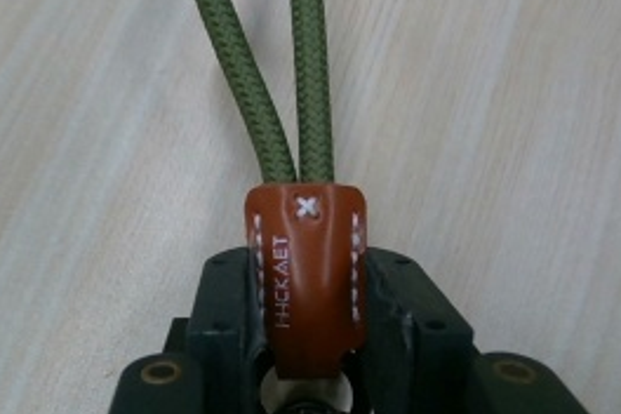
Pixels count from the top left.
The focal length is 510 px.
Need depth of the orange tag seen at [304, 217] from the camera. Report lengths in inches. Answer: About 4 in from the camera.
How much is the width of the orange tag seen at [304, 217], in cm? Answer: It's about 2 cm across.
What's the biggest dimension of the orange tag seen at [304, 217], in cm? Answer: Best guess, 4 cm.
